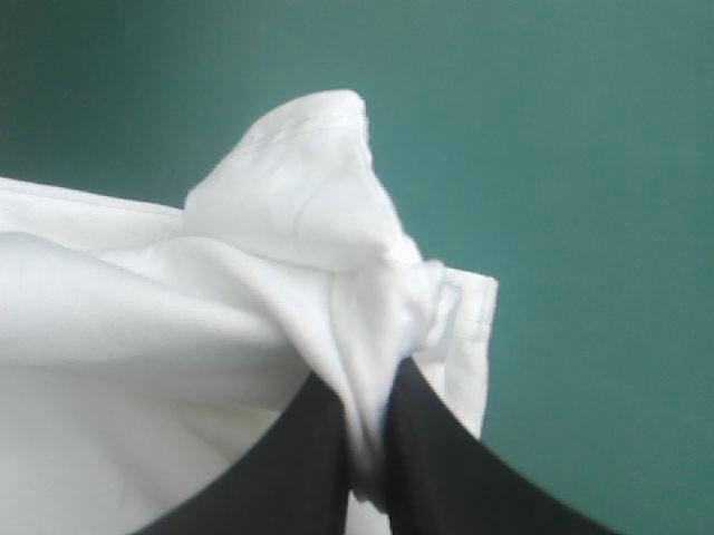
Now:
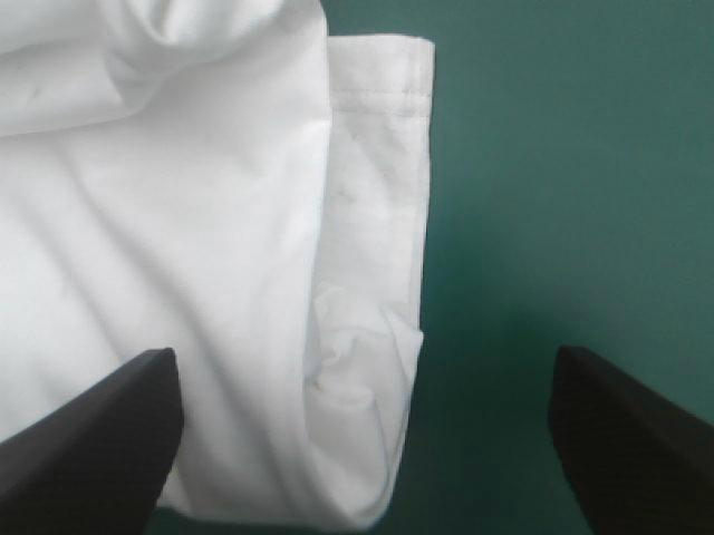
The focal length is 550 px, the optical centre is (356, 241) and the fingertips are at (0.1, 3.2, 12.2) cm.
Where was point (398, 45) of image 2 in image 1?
[478, 283]
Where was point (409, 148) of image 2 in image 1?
[475, 370]
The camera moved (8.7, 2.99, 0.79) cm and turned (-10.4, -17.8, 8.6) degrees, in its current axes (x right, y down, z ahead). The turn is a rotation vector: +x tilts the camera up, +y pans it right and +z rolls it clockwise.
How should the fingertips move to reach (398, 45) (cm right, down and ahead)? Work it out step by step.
Match in image 1: (478, 283)
Lens distortion: small
With the camera's turn undone = (478, 283) rotated by (10.4, 17.8, -8.6) degrees = (677, 146)
Shift in x = 677 − 398 = 279 px
Pixels from centre = 677 − 356 = 321 px
Depth = (focal length × move right − pixels from centre × move ahead) ÷ shift = (550 × 8.7 − 321 × 0.79) ÷ 279 = (4785 − 253.59) ÷ 279 = 4531.41 ÷ 279 = 16.2 cm
Right of the camera = (x − centre x) × depth ÷ focal length = (398 − 356) × 16.2 ÷ 550 = 1.2 cm
Down from the camera = (y − centre y) × depth ÷ focal length = (45 − 241) × 16.2 ÷ 550 = -5.8 cm
Offset = (right, down, depth) − fingertips = (1.2, -5.8, 16.2) − (0.1, 3.2, 12.2) = (1.1, -9.0, 4.0) cm
Between the fingers? no
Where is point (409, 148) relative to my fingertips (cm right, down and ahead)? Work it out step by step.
Match in image 1: (475, 370)
Lens distortion: small
With the camera's turn undone = (475, 370) rotated by (10.4, 17.8, -8.6) degrees = (681, 243)
Shift in x = 681 − 409 = 272 px
Pixels from centre = 681 − 356 = 325 px
Depth = (focal length × move right − pixels from centre × move ahead) ÷ shift = (550 × 8.7 − 325 × 0.79) ÷ 272 = (4785 − 256.75) ÷ 272 = 4528.25 ÷ 272 = 16.6 cm
Right of the camera = (x − centre x) × depth ÷ focal length = (409 − 356) × 16.6 ÷ 550 = 1.6 cm
Down from the camera = (y − centre y) × depth ÷ focal length = (148 − 241) × 16.6 ÷ 550 = -2.8 cm
Offset = (right, down, depth) − fingertips = (1.6, -2.8, 16.6) − (0.1, 3.2, 12.2) = (1.5, -6.0, 4.4) cm
Between the fingers? no
